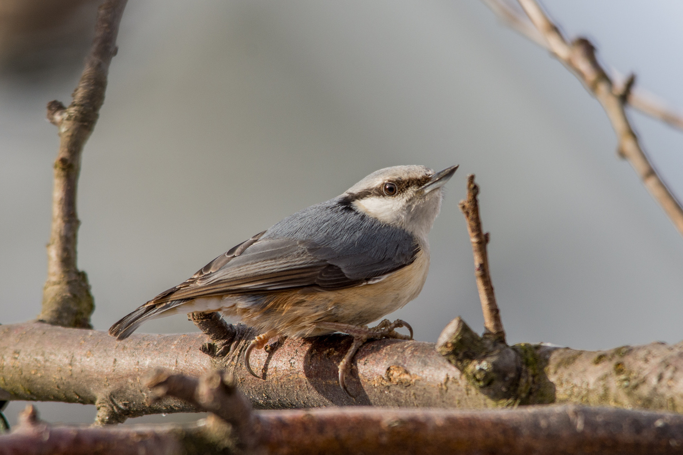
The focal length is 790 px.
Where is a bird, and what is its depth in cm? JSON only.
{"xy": [321, 266], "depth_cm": 26.4}
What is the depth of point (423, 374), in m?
0.208
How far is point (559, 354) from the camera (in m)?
0.193
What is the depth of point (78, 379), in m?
0.273
